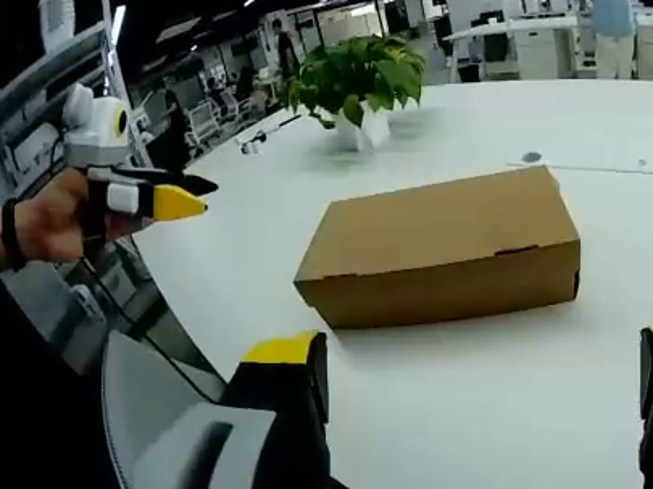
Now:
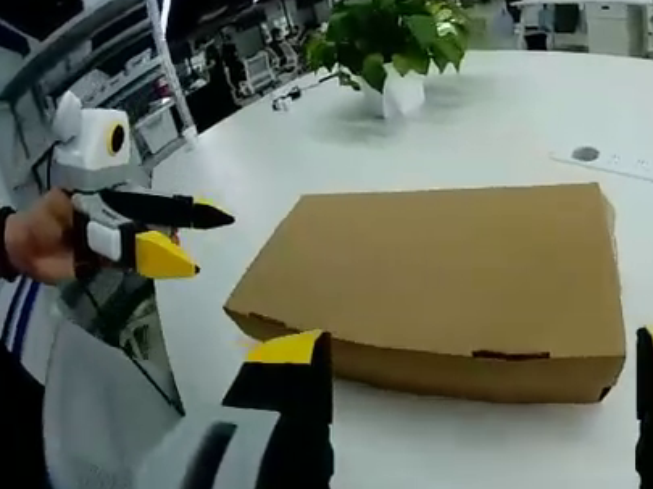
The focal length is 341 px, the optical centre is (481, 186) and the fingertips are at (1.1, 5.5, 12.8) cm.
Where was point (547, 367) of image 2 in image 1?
[534, 259]
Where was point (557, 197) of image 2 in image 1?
[516, 177]
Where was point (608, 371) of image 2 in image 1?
[572, 260]
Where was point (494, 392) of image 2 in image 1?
[493, 304]
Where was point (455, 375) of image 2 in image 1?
[473, 287]
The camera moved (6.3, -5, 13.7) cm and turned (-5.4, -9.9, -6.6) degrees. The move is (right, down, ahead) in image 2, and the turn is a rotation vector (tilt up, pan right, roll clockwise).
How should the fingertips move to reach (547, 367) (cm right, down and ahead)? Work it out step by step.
Match in image 1: (534, 259)
Lens distortion: too large to triangulate
Depth by eye ~ 15.9 cm
Right of the camera ~ 3.4 cm
Down from the camera ~ 9.5 cm
Offset = (right, down, depth) - fingertips = (3.4, 9.5, 15.9) - (1.1, 5.5, 12.8) = (2.3, 4.0, 3.1) cm
Is that point where the fingertips would close? no
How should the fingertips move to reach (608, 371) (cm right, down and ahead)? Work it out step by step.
Match in image 1: (572, 260)
Lens distortion: too large to triangulate
Depth by eye ~ 15.7 cm
Right of the camera ~ 6.9 cm
Down from the camera ~ 10.2 cm
Offset = (right, down, depth) - fingertips = (6.9, 10.2, 15.7) - (1.1, 5.5, 12.8) = (5.8, 4.7, 2.9) cm
Is that point where the fingertips would close? no
